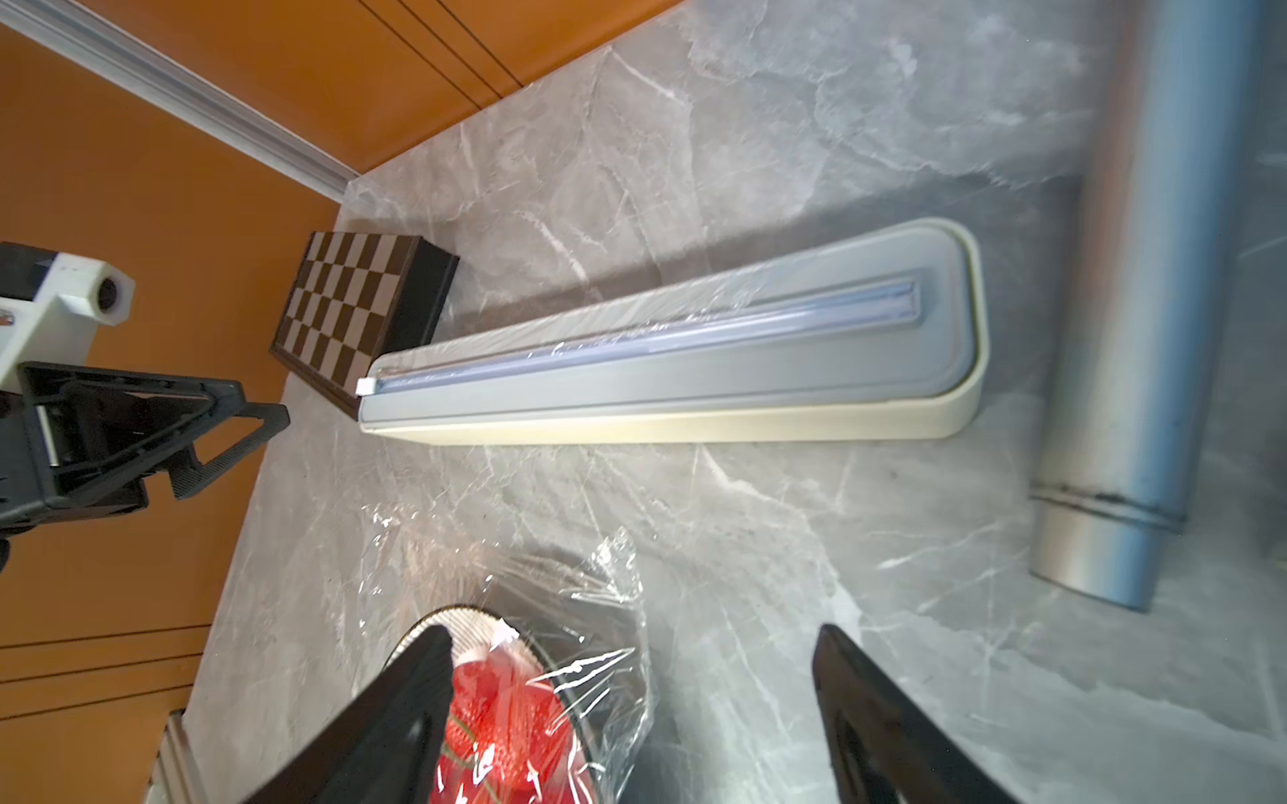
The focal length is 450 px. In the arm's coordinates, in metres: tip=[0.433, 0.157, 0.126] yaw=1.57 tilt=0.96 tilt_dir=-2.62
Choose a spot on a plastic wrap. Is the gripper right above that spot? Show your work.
Plastic wrap: pixel (538, 610)
Spot straight below the gripper: (796, 606)
Offset right in the image ≈ -0.151 m
Offset up in the image ≈ -0.011 m
Image right, in the arm's axes = (cos(yaw), sin(yaw)) = (cos(1.57), sin(1.57)) = (0.001, 1.000)
Image up, in the arm's axes = (-sin(yaw), cos(yaw)) = (-1.000, 0.001)
Move = offset right × image right + offset up × image up = -0.151 × (0.001, 1.000) + (-0.011) × (-1.000, 0.001) = (0.011, -0.151) m
New position = tip + move = (0.433, 0.157) + (0.011, -0.151) = (0.444, 0.006) m
Distance to move = √(0.011² + (-0.151)²) = 0.151 m
Lined up (within 0.02 m)? 0.151 ≥ 0.02, so no
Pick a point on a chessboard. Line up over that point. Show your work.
Chessboard: pixel (369, 294)
Spot straight below the gripper: (796, 606)
Offset right in the image ≈ -0.364 m
Offset up in the image ≈ 0.235 m
Image right, in the arm's axes = (cos(yaw), sin(yaw)) = (cos(1.57), sin(1.57)) = (0.001, 1.000)
Image up, in the arm's axes = (-sin(yaw), cos(yaw)) = (-1.000, 0.001)
Move = offset right × image right + offset up × image up = -0.364 × (0.001, 1.000) + 0.235 × (-1.000, 0.001) = (-0.235, -0.364) m
New position = tip + move = (0.433, 0.157) + (-0.235, -0.364) = (0.198, -0.207) m
Distance to move = √((-0.235)² + (-0.364)²) = 0.433 m
Lined up already (within 0.02 m)? 0.433 ≥ 0.02, so no
